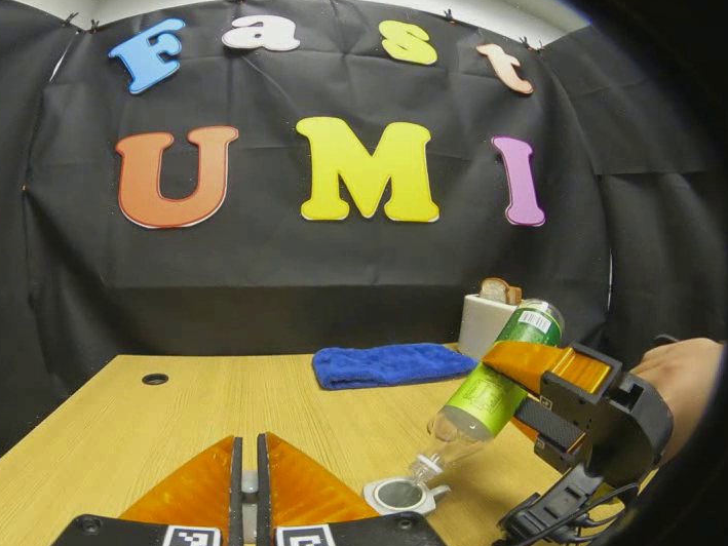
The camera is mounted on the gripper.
Which sits in front relative to the camera, the blue cloth near <391, 364> or the teapot near <405, 495>? Return JSON.
Answer: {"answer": "teapot"}
Which is further off, pixel <471, 365> or the wooden table near <124, 441>? Return JSON.
Answer: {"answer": "pixel <471, 365>"}
How far is the teapot near <405, 495> away from pixel <298, 218>? Report lengths in meters. Return JSON.
Answer: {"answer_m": 0.630}
